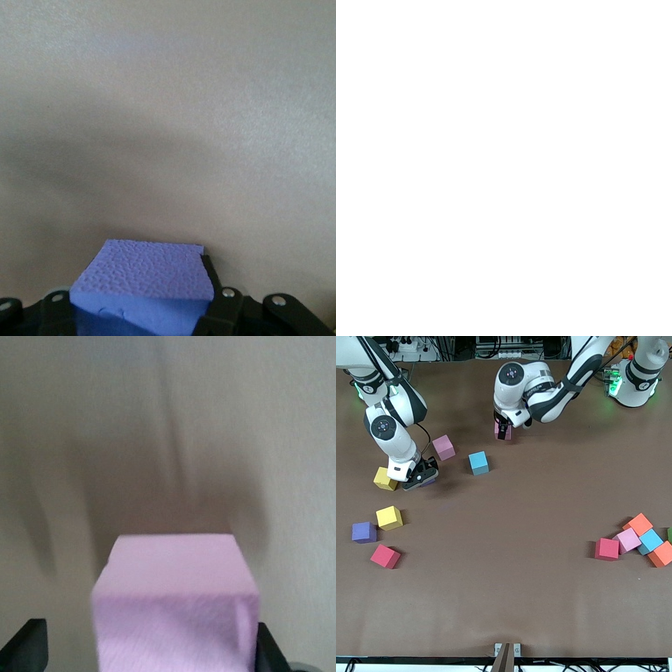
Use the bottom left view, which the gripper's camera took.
What's the sideways correction so the jaws line up with the pink block located at column 176, row 634 in inches? Return JSON. Use signs: + is right. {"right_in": 0.5}
on the wrist cam picture how far up or down is the pink block located at column 176, row 634 from where the fingers aim
Report lengths in inches. Return JSON. Count down as positive. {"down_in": -0.8}
